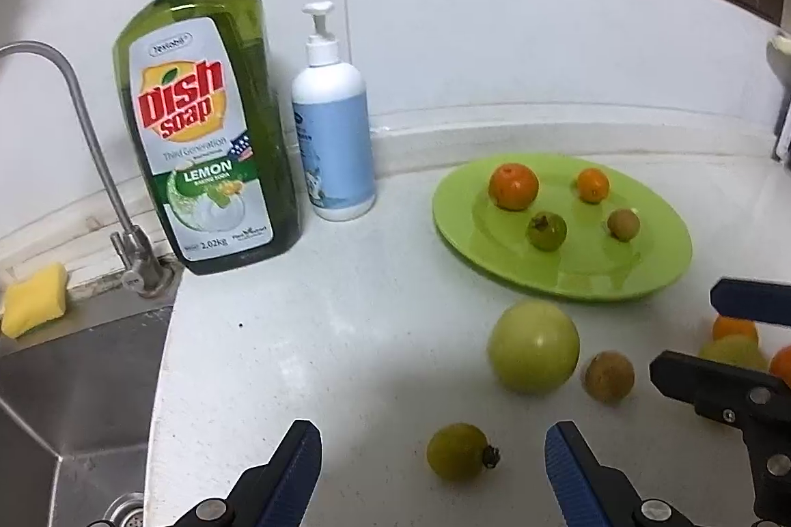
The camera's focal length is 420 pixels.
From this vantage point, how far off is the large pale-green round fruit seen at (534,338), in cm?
20.4 cm
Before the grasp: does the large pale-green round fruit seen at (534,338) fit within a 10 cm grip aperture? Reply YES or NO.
YES
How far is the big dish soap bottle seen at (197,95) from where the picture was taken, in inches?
8.2 in
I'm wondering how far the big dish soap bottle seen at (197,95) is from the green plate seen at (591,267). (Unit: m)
0.301 m
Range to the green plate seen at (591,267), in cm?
29.6 cm
